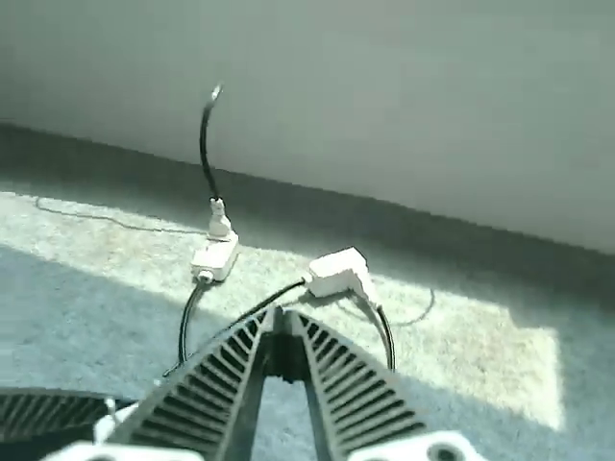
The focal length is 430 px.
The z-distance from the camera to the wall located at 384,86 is 40.9 centimeters.
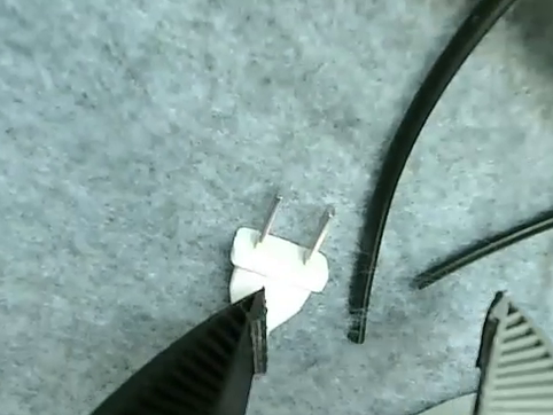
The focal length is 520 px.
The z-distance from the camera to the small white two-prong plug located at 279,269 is 12.9 centimeters.
